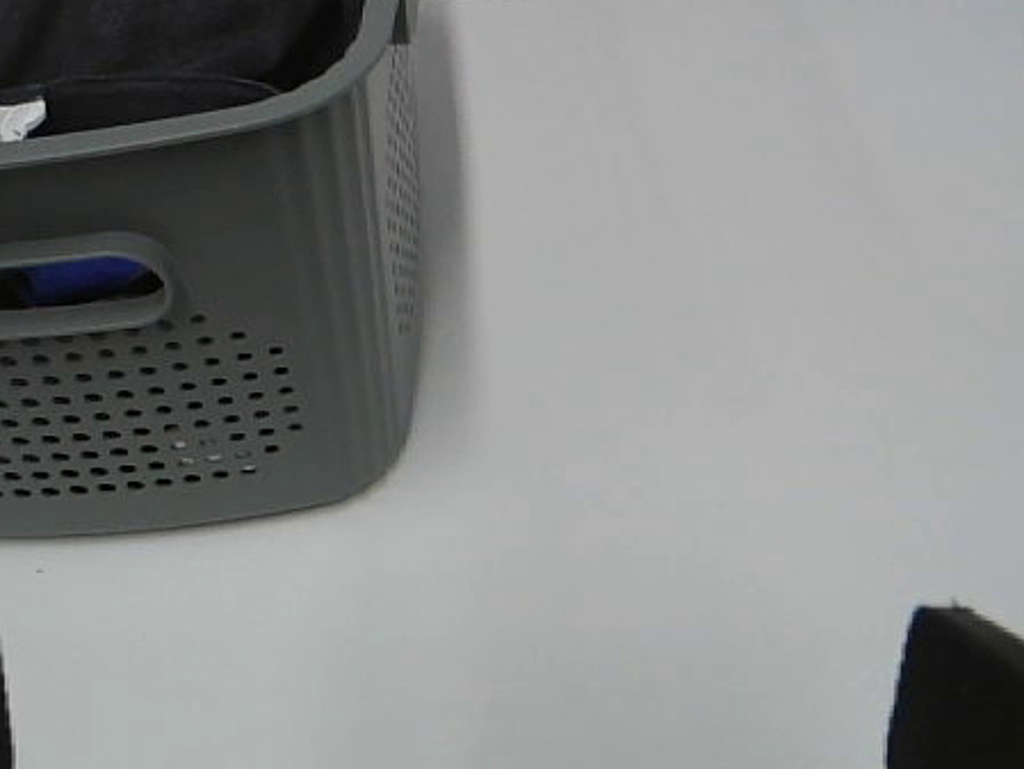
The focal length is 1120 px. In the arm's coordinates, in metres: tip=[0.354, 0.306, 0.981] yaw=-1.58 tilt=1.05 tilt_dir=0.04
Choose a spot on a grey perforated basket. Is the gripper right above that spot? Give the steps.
Grey perforated basket: pixel (117, 411)
Where the gripper would land: below the image
Offset right in the image ≈ -0.121 m
Offset up in the image ≈ 0.182 m
Image right, in the arm's axes = (cos(yaw), sin(yaw)) = (cos(-1.58), sin(-1.58)) = (-0.009, -1.000)
Image up, in the arm's axes = (-sin(yaw), cos(yaw)) = (1.000, -0.009)
Move = offset right · image right + offset up · image up = -0.121 · (-0.009, -1.000) + 0.182 · (1.000, -0.009) = (0.183, 0.119) m
New position = tip + move = (0.354, 0.306) + (0.183, 0.119) = (0.537, 0.425) m
Distance to move = √(0.183² + 0.119²) = 0.218 m
Lined up (within 0.02 m)? 0.218 ≥ 0.02, so no
